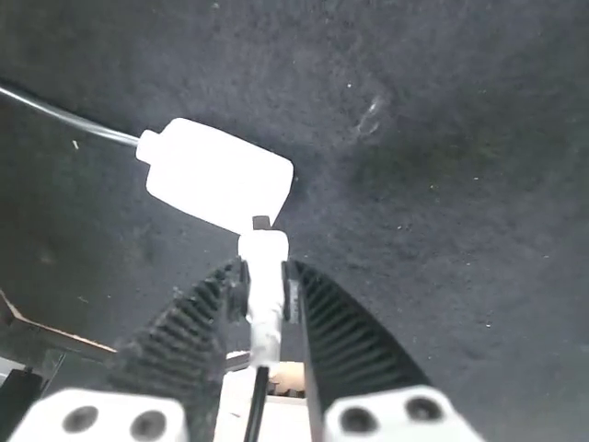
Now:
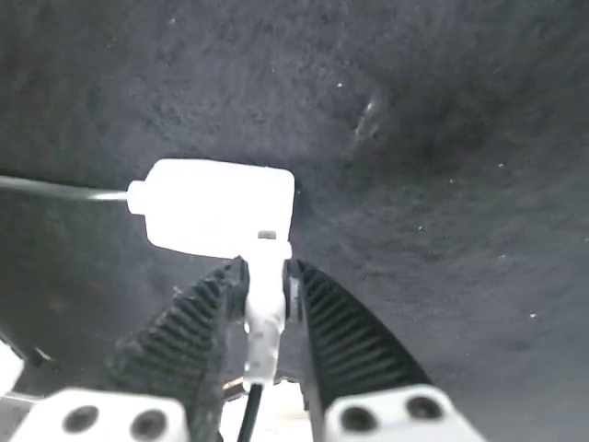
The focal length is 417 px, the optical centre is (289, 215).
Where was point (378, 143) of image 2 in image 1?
[374, 141]
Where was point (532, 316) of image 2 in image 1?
[487, 326]
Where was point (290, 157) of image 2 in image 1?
[294, 143]
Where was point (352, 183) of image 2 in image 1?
[345, 176]
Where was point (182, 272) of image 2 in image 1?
[174, 240]
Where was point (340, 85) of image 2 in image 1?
[349, 85]
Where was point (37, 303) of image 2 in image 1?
[25, 254]
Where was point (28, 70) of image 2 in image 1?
[74, 25]
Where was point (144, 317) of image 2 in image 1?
[127, 282]
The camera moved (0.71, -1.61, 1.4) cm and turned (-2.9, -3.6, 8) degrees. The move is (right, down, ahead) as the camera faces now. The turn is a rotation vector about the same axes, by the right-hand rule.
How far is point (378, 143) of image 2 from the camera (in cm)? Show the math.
Match in image 1: (374, 141)
Lens distortion: small
Without the rotation = (374, 141) rotated by (2.9, 3.6, -8) degrees = (390, 105)
Shift in y = 105 - 143 = -38 px
Pixels from centre = 105 - 215 = -110 px
Depth = (focal length * move down - pixels from centre * move ahead) / shift = (417 * (-1.61) - (-110) * 1.4) / (-38) = (-671.37 - (-154)) / (-38) = -517.37 / (-38) = 13.6 cm
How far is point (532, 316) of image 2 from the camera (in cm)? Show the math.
Match in image 1: (487, 326)
Lens distortion: small
Without the rotation = (487, 326) rotated by (2.9, 3.6, -8) degrees = (530, 276)
Shift in y = 276 - 316 = -40 px
Pixels from centre = 276 - 215 = 61 px
Depth = (focal length * move down - pixels from centre * move ahead) / shift = (417 * (-1.61) - 61 * 1.4) / (-40) = (-671.37 - 85.4) / (-40) = -756.77 / (-40) = 18.9 cm
